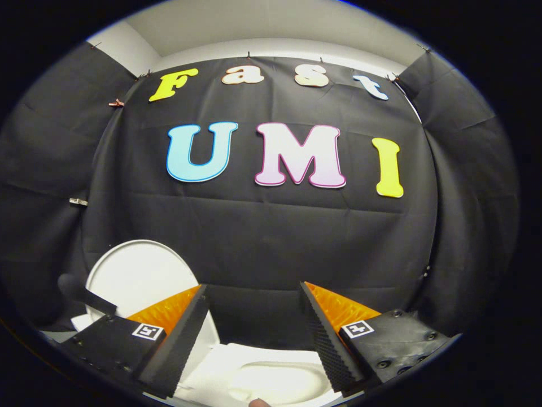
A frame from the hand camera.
(1) Please report the distance between the lens and the surface at (338, 153).
Solution: 72.9 cm
(2) Can you measure the surface at (242, 281) to the surface at (341, 268)?
Solution: 39.3 cm
(3) Checking: how far is the surface at (383, 136) from the surface at (326, 215)?
Solution: 56.5 cm
(4) In terms of depth, which comes first from the camera: the surface at (383, 136) or the surface at (242, 281)?
Solution: The surface at (242, 281)
(5) Depth to the surface at (326, 215), please.
Solution: 69.0 cm
(6) At what distance from the camera does the surface at (385, 262) appear?
Solution: 65.8 cm
(7) Estimate the camera's range to the surface at (341, 268).
Solution: 65.5 cm
